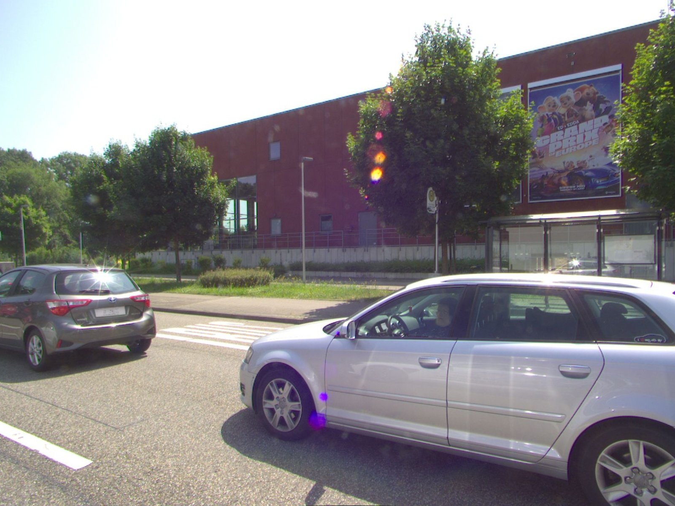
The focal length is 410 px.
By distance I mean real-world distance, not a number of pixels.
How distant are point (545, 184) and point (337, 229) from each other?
1379cm

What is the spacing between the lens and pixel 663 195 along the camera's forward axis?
992 cm

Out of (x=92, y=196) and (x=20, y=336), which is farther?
(x=92, y=196)

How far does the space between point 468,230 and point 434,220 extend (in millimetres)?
3017

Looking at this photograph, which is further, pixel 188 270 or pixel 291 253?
pixel 188 270

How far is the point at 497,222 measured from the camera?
11.8 meters

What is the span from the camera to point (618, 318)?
2.76 meters

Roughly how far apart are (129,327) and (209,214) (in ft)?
53.3

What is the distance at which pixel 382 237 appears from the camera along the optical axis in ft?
91.7

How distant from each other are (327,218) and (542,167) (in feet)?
59.9

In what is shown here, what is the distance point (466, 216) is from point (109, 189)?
20.9 m

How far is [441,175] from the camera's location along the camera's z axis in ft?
39.5

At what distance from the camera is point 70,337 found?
593 cm

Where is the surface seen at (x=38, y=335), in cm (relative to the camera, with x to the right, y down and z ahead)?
(-432, 115, 608)

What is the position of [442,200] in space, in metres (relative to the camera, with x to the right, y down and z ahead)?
(3.36, -1.62, 13.12)

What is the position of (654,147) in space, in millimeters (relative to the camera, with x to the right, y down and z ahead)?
(7639, -2438, 9800)

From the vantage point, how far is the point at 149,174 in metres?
20.6

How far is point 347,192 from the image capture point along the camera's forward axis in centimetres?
2944

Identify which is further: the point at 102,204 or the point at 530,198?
the point at 102,204

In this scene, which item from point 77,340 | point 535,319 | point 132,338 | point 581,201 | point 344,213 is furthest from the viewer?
point 344,213

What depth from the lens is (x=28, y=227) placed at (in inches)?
1629

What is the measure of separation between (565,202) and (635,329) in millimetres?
22260

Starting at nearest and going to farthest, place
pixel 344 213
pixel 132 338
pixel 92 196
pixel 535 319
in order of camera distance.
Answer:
pixel 535 319 < pixel 132 338 < pixel 92 196 < pixel 344 213
